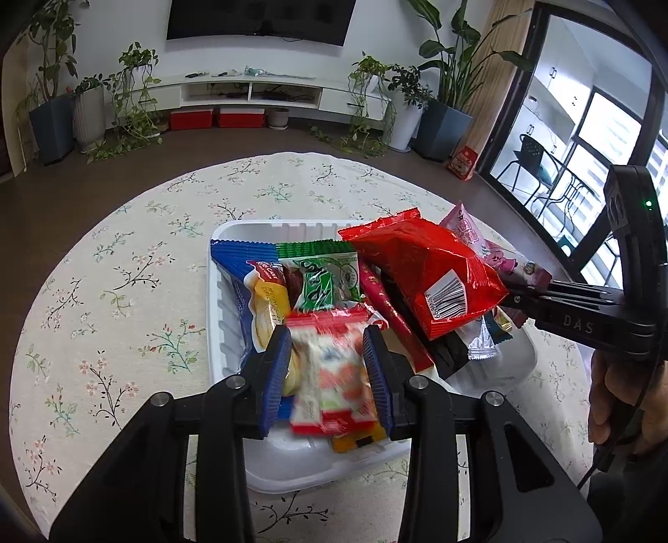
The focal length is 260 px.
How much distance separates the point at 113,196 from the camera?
0.928 metres

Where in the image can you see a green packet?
[321, 272]

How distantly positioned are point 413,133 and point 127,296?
2.417m

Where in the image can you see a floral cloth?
(125,293)

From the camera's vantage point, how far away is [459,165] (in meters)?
1.956

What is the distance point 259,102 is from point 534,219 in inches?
103.28

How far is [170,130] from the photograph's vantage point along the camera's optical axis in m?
1.476

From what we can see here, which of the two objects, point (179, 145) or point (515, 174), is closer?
point (179, 145)

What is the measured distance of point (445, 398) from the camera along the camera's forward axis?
69mm

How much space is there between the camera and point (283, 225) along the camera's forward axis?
22.5cm

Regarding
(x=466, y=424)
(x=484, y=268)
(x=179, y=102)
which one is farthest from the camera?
(x=179, y=102)

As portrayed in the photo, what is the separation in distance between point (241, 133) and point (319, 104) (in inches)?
23.06

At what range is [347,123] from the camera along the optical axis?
1908mm

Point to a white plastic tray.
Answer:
(234,234)

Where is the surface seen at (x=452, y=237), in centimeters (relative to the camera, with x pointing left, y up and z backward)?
(-8.7, 2.1, -16.2)

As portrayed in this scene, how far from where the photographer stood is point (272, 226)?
22.3 cm

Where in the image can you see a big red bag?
(434,272)

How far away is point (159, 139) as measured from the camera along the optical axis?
1.316m

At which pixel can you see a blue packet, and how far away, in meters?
(238,267), 0.165 meters

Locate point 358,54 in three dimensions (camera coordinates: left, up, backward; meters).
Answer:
(-0.259, 1.708, -1.532)

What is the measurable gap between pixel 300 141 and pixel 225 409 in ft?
6.060

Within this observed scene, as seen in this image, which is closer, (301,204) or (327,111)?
(301,204)
